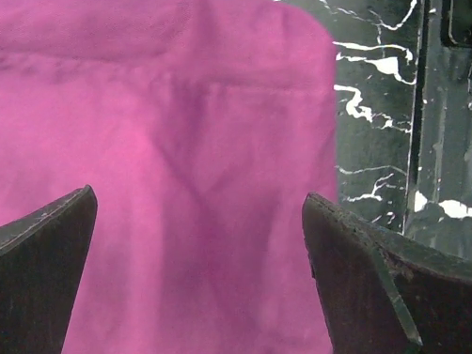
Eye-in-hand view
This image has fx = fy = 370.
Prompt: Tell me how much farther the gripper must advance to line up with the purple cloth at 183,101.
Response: 7.5 cm

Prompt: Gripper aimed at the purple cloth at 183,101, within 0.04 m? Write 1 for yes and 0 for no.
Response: 1

